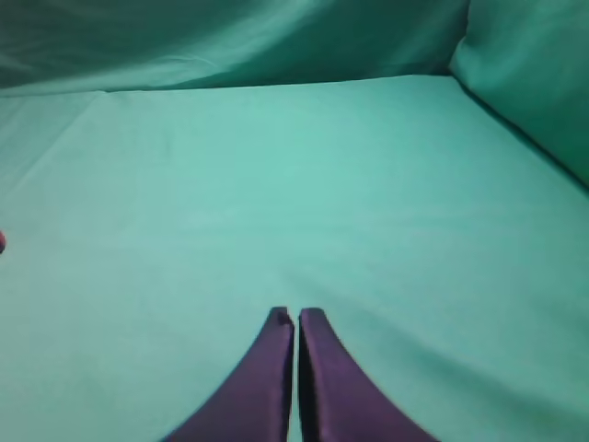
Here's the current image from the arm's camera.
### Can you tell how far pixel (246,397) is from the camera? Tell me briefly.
From where the picture was taken, pixel (246,397) is about 0.07 m away.

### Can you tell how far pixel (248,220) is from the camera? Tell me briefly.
From where the picture was taken, pixel (248,220) is about 0.40 m away.

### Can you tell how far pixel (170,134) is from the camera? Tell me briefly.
From where the picture was taken, pixel (170,134) is about 0.54 m away.

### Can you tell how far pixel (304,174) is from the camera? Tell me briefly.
From where the picture was taken, pixel (304,174) is about 0.45 m away.

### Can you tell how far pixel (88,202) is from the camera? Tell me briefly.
From where the picture was taken, pixel (88,202) is about 0.43 m away.

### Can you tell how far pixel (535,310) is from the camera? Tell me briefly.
From where the picture was taken, pixel (535,310) is about 0.31 m away.

